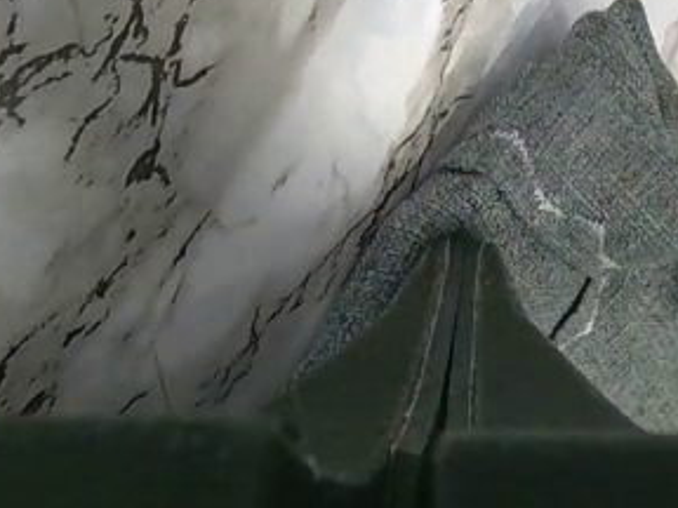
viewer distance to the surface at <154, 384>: 4.8 inches
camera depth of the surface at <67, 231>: 4.2 inches
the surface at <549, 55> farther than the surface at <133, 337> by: 1.5 inches
